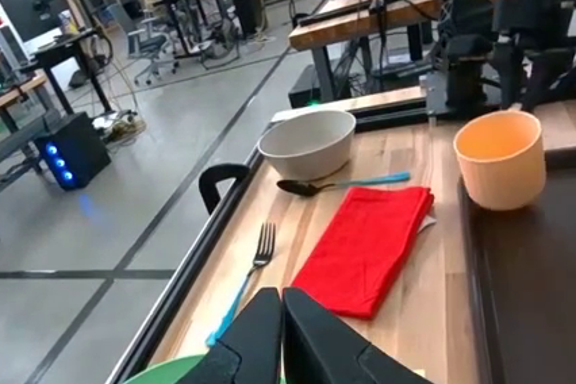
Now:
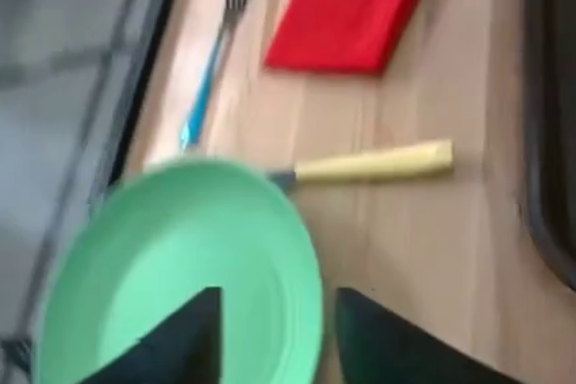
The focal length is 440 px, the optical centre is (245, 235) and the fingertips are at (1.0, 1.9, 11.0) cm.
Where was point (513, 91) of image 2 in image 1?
[465, 344]
